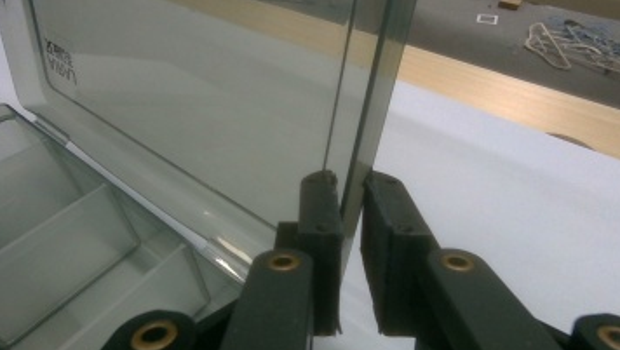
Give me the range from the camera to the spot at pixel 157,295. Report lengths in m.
Approximately 0.106 metres.

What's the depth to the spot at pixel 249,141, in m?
I'd say 0.114 metres.

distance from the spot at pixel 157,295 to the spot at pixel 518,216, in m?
I get 0.171 metres.

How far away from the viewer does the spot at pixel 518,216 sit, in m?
The camera is 0.190 metres from the spot at pixel 518,216.

